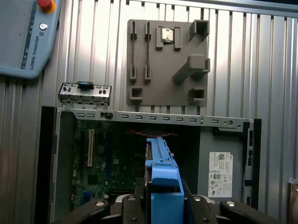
Can the hand, opened 50 centimetres, get around the grey fixture plate located at x=165, y=60? Yes or no? -> yes
Estimate depth: the grey power-supply box located at x=221, y=170. I need it in centimeters. Digits only. -> 31.5
